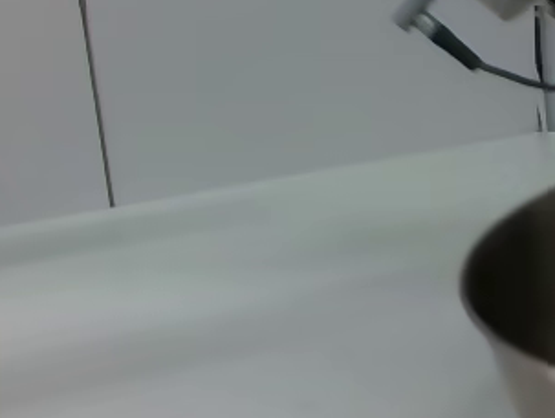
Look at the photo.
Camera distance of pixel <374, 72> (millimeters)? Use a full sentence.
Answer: Looking through the camera, pixel <374, 72> is about 950 millimeters away.
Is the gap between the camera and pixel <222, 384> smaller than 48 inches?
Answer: yes
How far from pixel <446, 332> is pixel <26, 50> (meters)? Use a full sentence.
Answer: The straight-line distance between pixel <26, 50> and pixel <446, 332> is 0.433 meters.
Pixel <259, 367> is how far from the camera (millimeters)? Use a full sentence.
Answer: Measured from the camera, pixel <259, 367> is 554 millimeters away.
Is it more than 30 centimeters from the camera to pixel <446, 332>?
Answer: yes
